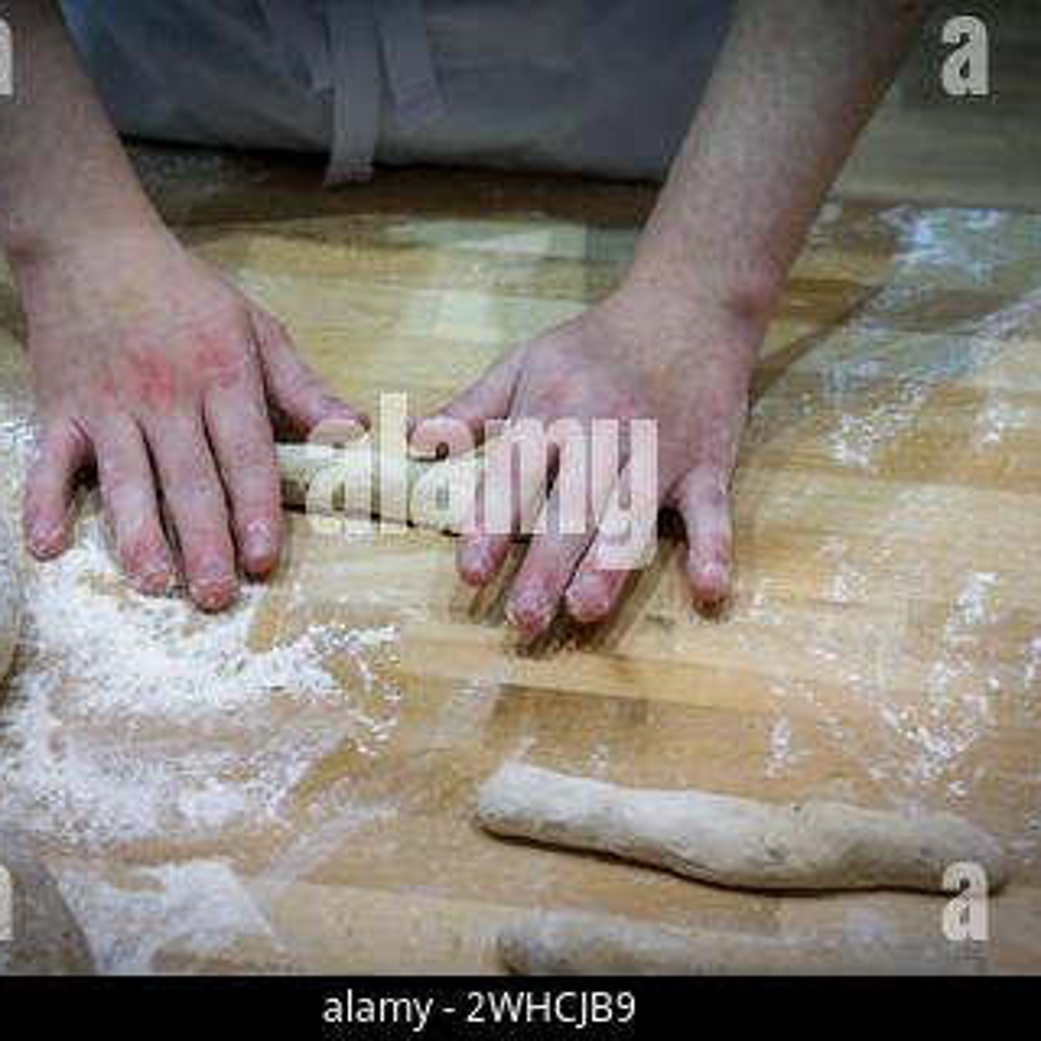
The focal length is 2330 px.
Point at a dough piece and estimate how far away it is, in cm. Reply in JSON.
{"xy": [733, 834], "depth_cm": 99.7}
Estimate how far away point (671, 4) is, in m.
1.307
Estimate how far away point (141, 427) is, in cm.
114.7
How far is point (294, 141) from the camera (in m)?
1.396
